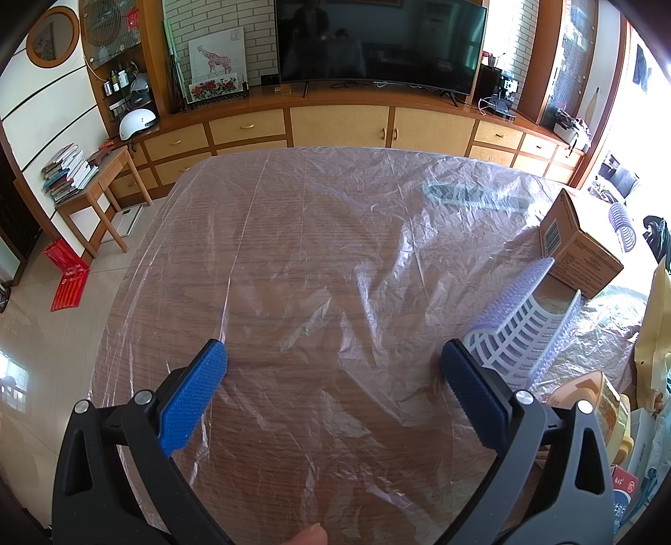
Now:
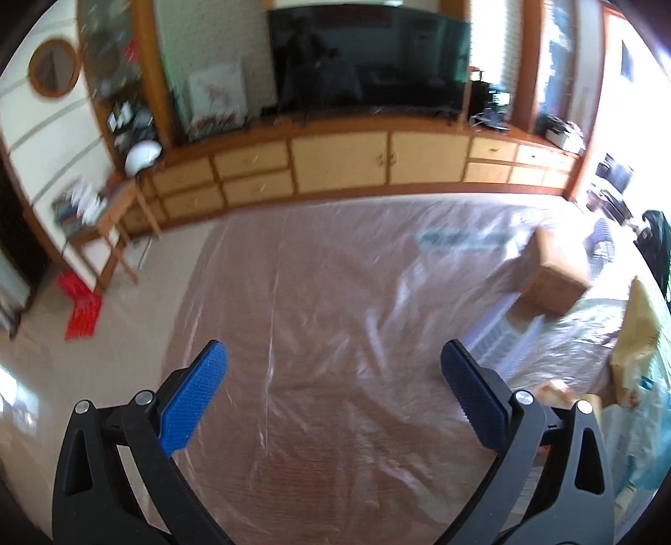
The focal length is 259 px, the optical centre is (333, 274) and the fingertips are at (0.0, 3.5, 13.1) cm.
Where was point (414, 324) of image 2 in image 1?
[418, 289]
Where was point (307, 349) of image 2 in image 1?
[274, 311]
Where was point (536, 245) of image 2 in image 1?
[562, 208]
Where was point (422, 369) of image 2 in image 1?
[429, 350]
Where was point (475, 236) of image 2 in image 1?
[491, 196]
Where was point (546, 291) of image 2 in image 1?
[577, 264]
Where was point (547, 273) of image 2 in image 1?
[581, 242]
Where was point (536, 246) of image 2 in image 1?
[563, 210]
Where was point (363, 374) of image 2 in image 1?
[347, 352]
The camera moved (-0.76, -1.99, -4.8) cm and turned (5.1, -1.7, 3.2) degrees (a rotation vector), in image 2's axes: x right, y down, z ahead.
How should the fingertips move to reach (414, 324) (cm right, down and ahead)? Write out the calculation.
Match in image 1: (418, 289)
Lens distortion: too large to triangulate
Depth ≈ 18.3 cm
Right of the camera ≈ 6.0 cm
Down from the camera ≈ 3.7 cm
Offset = (right, down, depth) - fingertips = (6.0, 3.7, 18.3) - (0.0, 3.5, 13.1) = (6.0, 0.2, 5.2) cm
Between the fingers? no
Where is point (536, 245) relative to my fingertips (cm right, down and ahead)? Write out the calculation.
Match in image 1: (562, 208)
Lens distortion: too large to triangulate
Depth ≈ 18.0 cm
Right of the camera ≈ 18.3 cm
Down from the camera ≈ -2.7 cm
Offset = (right, down, depth) - fingertips = (18.3, -2.7, 18.0) - (0.0, 3.5, 13.1) = (18.3, -6.2, 4.9) cm
Between the fingers? no
